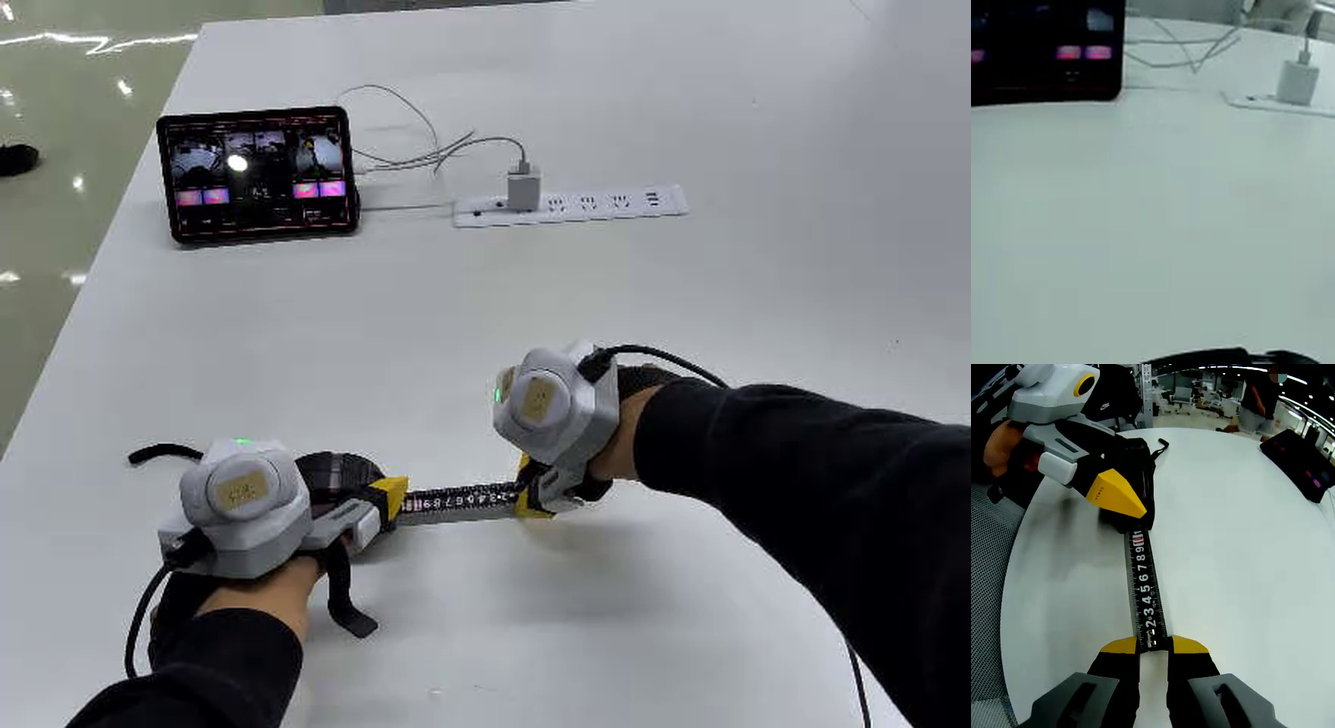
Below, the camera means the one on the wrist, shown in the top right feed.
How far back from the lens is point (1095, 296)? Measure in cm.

20.2cm.

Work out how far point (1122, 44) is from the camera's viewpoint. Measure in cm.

43.9cm.

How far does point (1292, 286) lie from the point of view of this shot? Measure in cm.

21.5cm.

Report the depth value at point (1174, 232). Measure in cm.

25.1cm.

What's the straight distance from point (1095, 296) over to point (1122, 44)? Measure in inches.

12.6in.

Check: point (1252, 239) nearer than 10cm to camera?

No.

